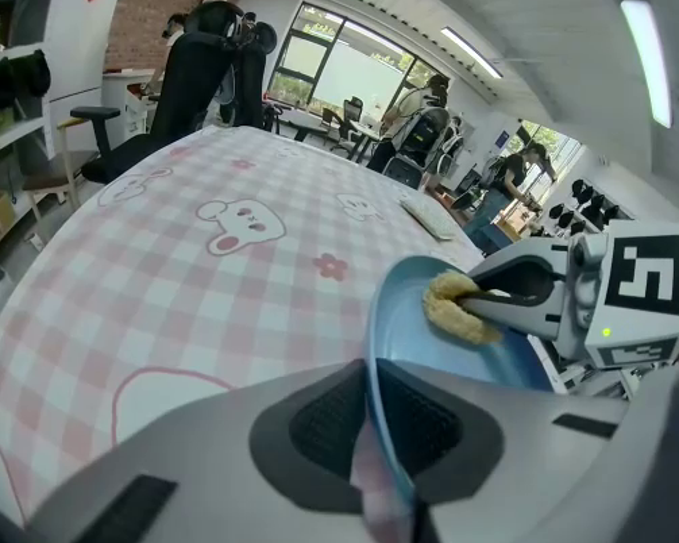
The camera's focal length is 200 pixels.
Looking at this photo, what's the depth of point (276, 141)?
About 40.1 cm

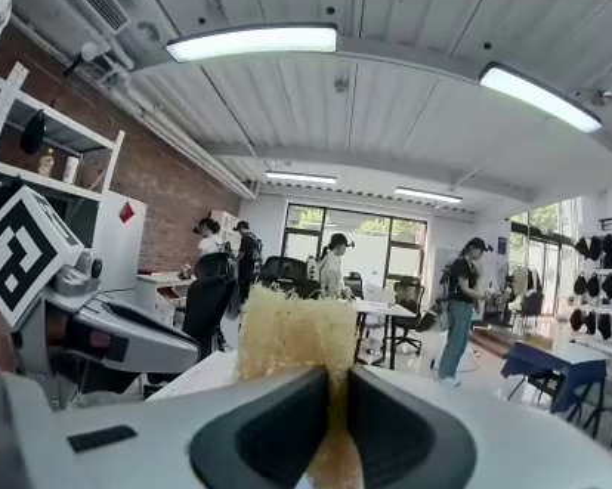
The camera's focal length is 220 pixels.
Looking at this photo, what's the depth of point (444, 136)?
About 220.5 cm

